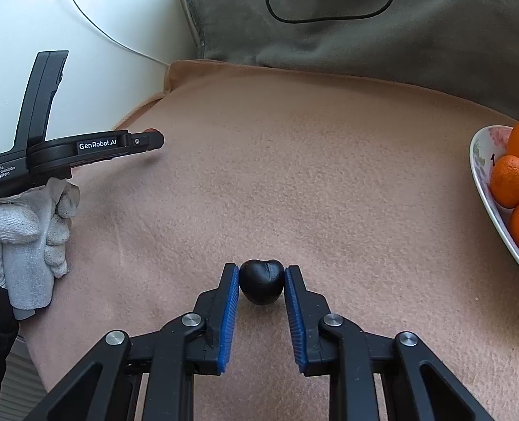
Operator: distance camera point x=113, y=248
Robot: About 7.2 in from the camera.
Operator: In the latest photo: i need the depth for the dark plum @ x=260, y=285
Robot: Approximately 4.6 in.
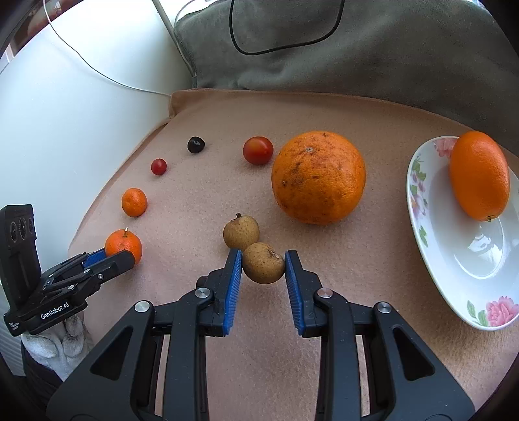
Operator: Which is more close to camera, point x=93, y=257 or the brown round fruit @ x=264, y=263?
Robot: The brown round fruit @ x=264, y=263 is closer to the camera.
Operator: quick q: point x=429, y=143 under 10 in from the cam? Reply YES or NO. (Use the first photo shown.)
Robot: YES
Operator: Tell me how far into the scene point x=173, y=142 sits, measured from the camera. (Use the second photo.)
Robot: The camera is 12.3 in from point x=173, y=142.
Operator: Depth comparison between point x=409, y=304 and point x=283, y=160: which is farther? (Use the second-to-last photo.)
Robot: Point x=283, y=160 is deeper.
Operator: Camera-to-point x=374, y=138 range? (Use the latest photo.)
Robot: 7.3 in, roughly.
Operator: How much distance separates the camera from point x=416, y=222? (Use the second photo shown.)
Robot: It's about 3.9 in away.
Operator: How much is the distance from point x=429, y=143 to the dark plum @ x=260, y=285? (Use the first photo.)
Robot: That's roughly 7.7 in.
